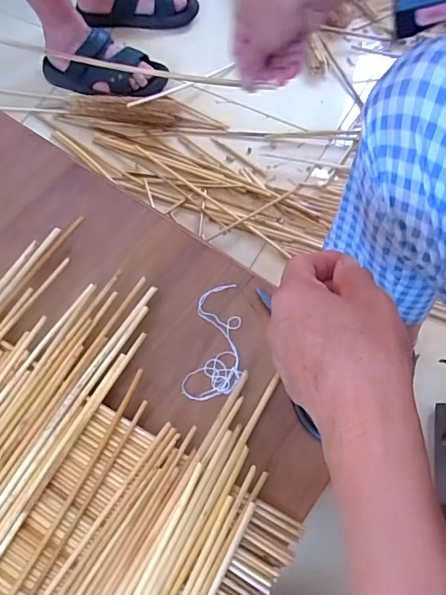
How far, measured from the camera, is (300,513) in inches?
15.51

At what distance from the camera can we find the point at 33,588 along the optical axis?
362mm

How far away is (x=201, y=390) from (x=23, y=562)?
227mm

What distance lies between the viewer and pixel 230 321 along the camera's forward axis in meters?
0.487

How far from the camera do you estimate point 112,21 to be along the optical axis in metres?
1.125

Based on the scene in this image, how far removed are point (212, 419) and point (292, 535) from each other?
130mm

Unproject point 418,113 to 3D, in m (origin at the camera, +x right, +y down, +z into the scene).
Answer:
(0.148, -0.136, 0.351)

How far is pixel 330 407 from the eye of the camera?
0.656 feet

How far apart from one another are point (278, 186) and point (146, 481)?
0.657 metres

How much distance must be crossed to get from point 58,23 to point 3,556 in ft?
3.222

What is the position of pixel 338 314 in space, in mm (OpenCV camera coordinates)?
(57, 10, 220)

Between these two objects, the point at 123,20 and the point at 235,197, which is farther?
the point at 123,20

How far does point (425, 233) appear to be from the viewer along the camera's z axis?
392 millimetres

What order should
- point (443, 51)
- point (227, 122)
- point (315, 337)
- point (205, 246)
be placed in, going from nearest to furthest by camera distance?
point (315, 337) → point (443, 51) → point (205, 246) → point (227, 122)

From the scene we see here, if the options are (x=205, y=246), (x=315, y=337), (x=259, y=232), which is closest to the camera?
(x=315, y=337)

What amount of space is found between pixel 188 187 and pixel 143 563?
26.80 inches

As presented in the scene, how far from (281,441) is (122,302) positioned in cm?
22.6

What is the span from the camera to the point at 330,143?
933 millimetres

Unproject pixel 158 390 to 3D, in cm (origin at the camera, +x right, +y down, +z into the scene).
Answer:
(-6.9, 10.2, 45.5)

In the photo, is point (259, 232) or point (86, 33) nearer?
point (259, 232)

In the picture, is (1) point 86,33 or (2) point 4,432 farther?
(1) point 86,33

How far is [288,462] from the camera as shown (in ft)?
1.400

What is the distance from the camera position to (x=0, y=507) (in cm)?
38.4
